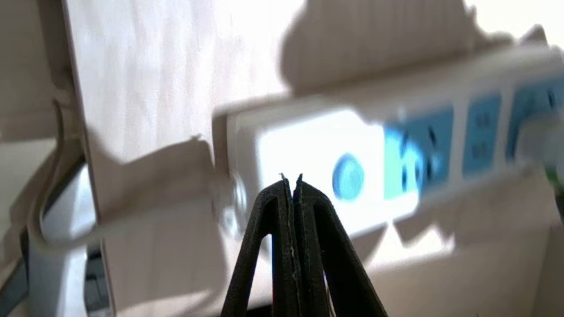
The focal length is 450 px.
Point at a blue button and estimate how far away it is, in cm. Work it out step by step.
Pixel: (347, 177)
Edges: (348, 152), (348, 201)
Span in the image = 201 - 152 = 49 px
True span: about 1.9 cm
Depth = focal length * true span / span in the image = 450 * 1.9 / 49 = 17.4 cm
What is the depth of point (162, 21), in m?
0.159
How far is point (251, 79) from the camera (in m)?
0.179
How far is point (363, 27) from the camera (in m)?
0.193
